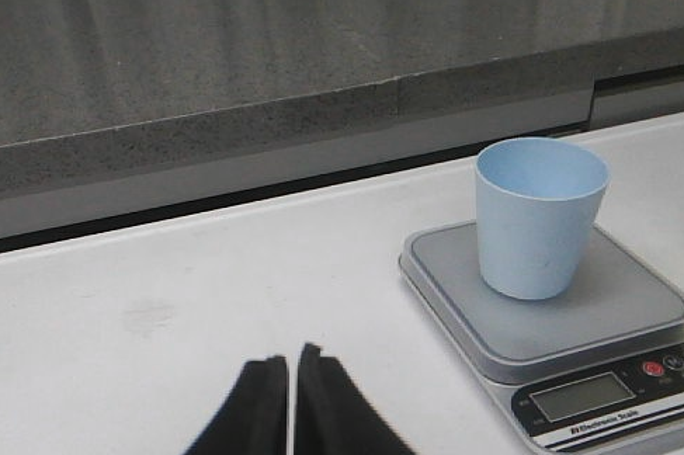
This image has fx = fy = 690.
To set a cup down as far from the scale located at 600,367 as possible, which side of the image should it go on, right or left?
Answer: Left.
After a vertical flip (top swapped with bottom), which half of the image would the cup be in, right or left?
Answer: Right.
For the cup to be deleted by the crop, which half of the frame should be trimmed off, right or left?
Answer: Right.
